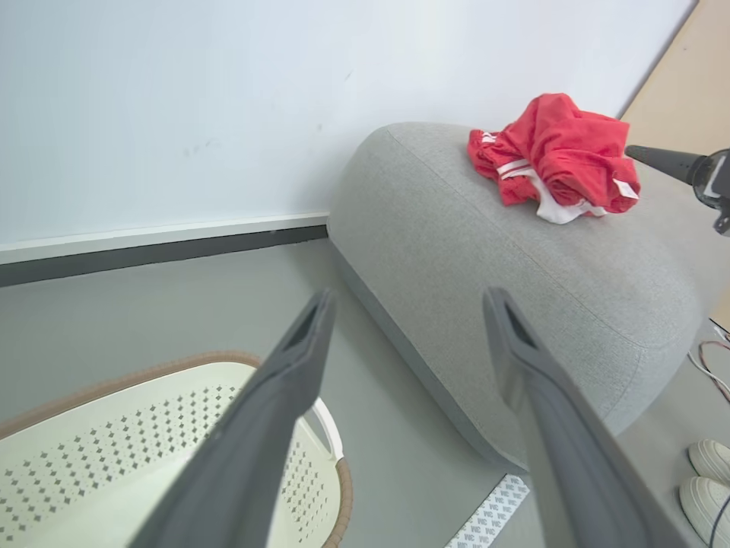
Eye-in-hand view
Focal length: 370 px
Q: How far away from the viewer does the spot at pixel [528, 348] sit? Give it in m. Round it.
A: ~0.09 m
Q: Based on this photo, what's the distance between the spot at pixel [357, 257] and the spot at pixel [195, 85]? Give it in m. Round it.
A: ~0.33 m
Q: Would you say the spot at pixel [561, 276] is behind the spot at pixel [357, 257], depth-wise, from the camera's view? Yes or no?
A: no
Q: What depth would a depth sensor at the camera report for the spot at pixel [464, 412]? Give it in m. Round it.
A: ~0.49 m
